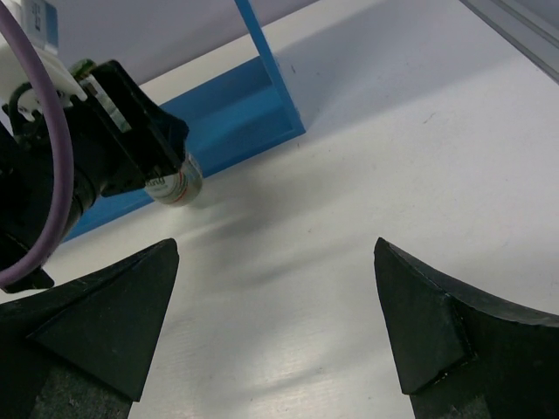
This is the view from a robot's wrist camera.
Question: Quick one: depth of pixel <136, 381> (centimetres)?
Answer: ~11.1 cm

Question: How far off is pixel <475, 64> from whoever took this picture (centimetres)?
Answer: ~39.2 cm

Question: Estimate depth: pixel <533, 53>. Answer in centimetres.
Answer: ~37.8 cm

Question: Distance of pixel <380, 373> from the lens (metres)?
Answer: ~0.260 m

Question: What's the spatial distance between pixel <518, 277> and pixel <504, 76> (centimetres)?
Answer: ~23.0 cm

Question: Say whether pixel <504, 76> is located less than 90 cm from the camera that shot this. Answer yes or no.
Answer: Yes

